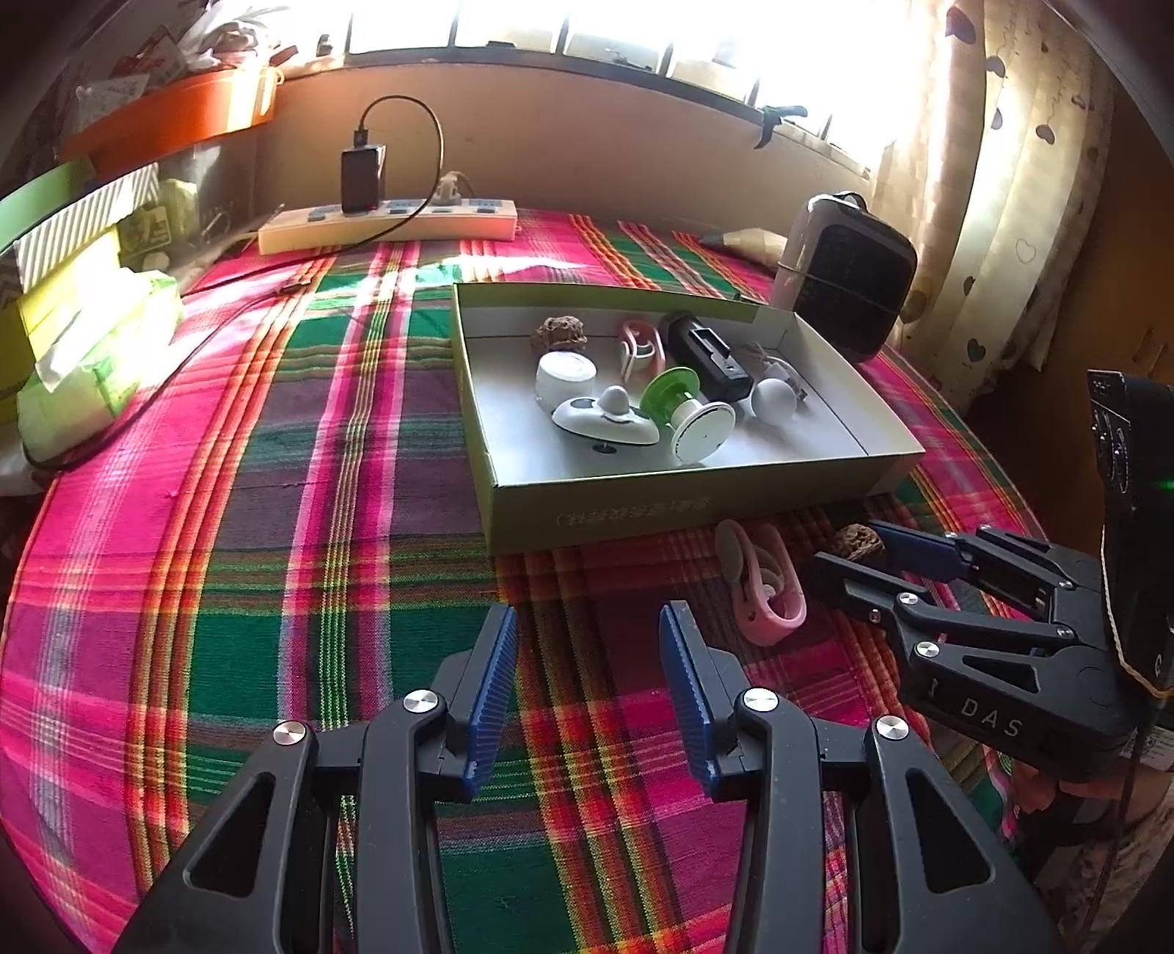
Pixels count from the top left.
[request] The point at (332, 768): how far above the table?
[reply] Its height is 49 millimeters.
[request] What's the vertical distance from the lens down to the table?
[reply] The camera is at 135 millimeters.
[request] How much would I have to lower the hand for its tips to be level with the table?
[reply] The tips are 15 millimeters up.
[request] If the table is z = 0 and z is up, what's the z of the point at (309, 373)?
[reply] Its height is 0 millimeters.
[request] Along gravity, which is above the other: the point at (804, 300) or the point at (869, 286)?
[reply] The point at (869, 286) is higher.
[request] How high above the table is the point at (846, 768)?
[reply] Its height is 67 millimeters.
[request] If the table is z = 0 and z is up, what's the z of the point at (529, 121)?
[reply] It's 112 millimeters up.
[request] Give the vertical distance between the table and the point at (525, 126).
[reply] It's 105 millimeters up.
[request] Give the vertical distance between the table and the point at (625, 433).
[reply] Its height is 22 millimeters.
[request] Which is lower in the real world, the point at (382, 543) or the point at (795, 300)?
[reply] It's the point at (382, 543).
